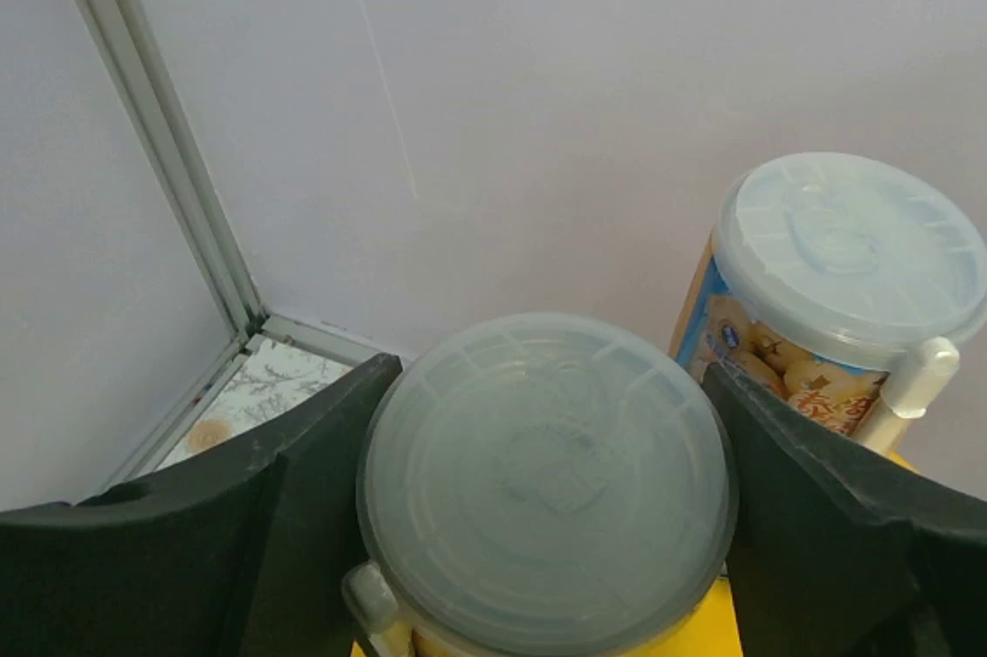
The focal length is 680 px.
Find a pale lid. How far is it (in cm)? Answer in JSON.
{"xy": [843, 251], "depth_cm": 15.4}
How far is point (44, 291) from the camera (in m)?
0.526
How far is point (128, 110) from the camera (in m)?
0.548
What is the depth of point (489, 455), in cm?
11.6
